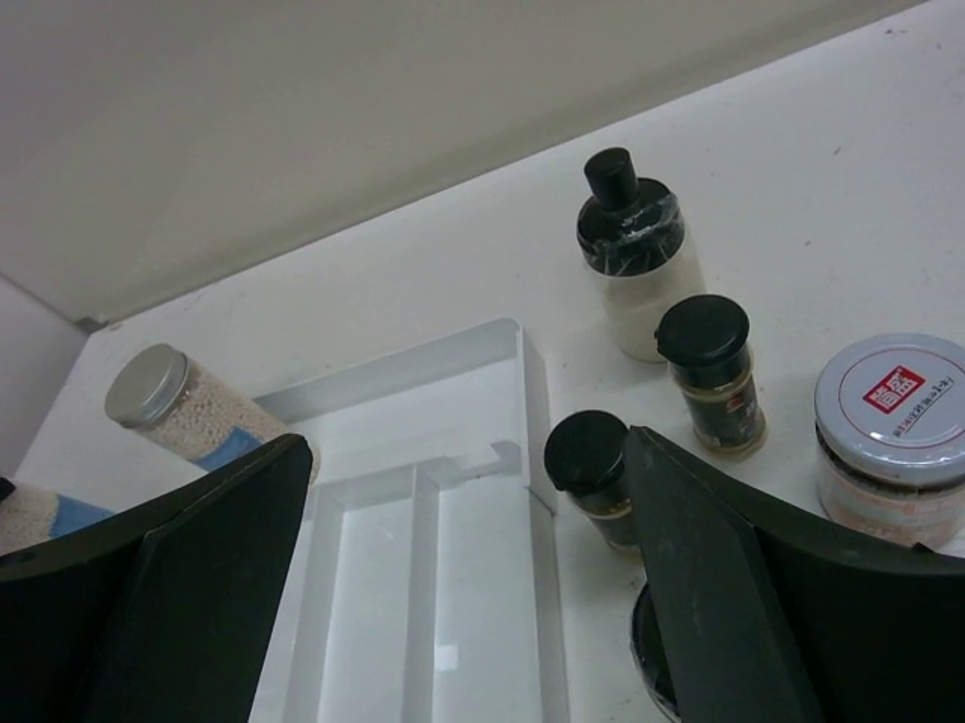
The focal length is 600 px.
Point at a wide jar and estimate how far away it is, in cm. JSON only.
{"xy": [166, 398], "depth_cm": 36.6}
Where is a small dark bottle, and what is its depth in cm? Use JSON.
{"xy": [701, 335], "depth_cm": 26.8}
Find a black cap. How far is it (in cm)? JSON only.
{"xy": [584, 445], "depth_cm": 26.2}
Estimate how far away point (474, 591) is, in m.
0.356
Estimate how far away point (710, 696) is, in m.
0.092
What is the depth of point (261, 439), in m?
0.426
